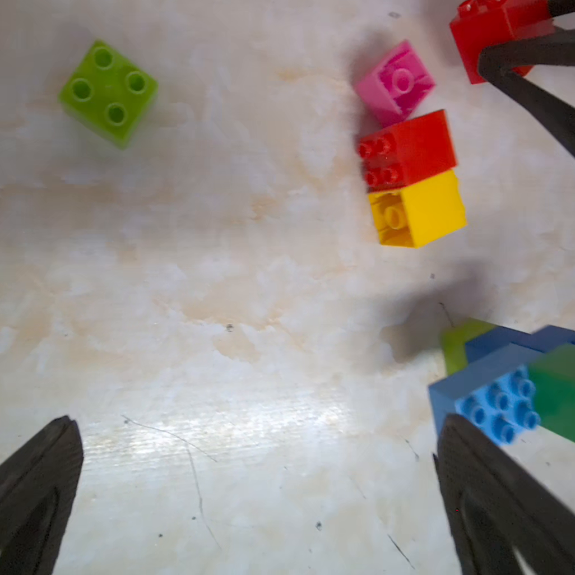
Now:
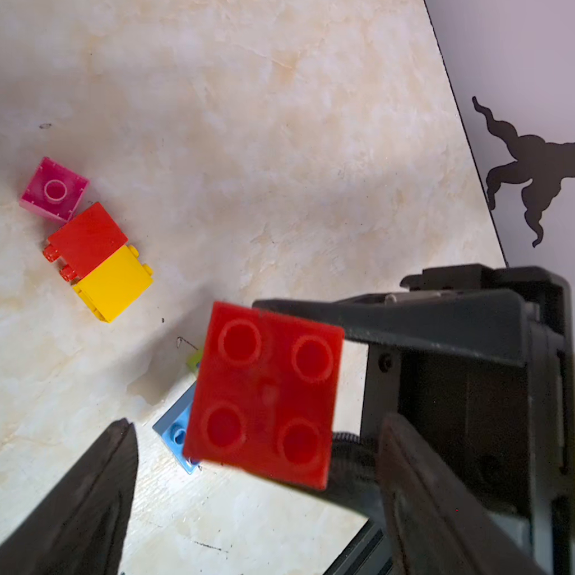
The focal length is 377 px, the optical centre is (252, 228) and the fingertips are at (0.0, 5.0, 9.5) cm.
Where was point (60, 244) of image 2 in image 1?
[401, 138]
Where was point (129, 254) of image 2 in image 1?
[452, 183]
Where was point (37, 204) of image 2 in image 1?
[386, 88]
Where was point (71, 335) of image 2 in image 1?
[351, 246]
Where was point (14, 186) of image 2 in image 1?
[350, 65]
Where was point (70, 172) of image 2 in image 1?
[421, 68]
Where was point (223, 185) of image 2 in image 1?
[531, 156]
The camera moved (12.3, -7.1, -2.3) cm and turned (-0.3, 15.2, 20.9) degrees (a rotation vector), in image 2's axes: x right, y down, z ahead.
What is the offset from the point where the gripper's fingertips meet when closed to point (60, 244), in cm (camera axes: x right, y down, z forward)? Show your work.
In image 1: (401, 138)
Lens distortion: small
Without the rotation = (401, 138) rotated by (0.3, -15.2, -20.9) degrees = (257, 113)
Disparity in x = 257 - 60 = 197 px
Pixels from centre = 257 - 252 = 5 px
Depth = (focal length * move right - pixels from centre * move ahead) / disparity = (377 * 12.3 - 5 * (-2.3)) / 197 = (4637.1 - (-11.5)) / 197 = 4648.6 / 197 = 23.6 cm
Right of the camera = (x - centre x) * depth / focal length = (60 - 252) * 23.6 / 377 = -12.0 cm
Down from the camera = (y - centre y) * depth / focal length = (244 - 228) * 23.6 / 377 = 1.0 cm
From the fingertips = (right, down, depth) - fingertips = (-12.0, 1.0, 23.6) - (0.0, 5.0, 9.5) = (-12.0, -4.0, 14.1) cm
If I closed now, would that point be between the fingertips? no
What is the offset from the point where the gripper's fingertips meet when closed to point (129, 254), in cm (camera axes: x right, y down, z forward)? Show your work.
In image 1: (452, 183)
Lens distortion: small
Without the rotation = (452, 183) rotated by (0.3, -15.2, -20.9) degrees = (313, 140)
Disparity in x = 313 - 129 = 184 px
Pixels from centre = 313 - 252 = 61 px
Depth = (focal length * move right - pixels from centre * move ahead) / disparity = (377 * 12.3 - 61 * (-2.3)) / 184 = (4637.1 - (-140.3)) / 184 = 4777.4 / 184 = 26.0 cm
Right of the camera = (x - centre x) * depth / focal length = (129 - 252) * 26.0 / 377 = -8.5 cm
Down from the camera = (y - centre y) * depth / focal length = (254 - 228) * 26.0 / 377 = 1.8 cm
From the fingertips = (right, down, depth) - fingertips = (-8.5, 1.8, 26.0) - (0.0, 5.0, 9.5) = (-8.5, -3.2, 16.5) cm
If I closed now, would that point be between the fingertips? no
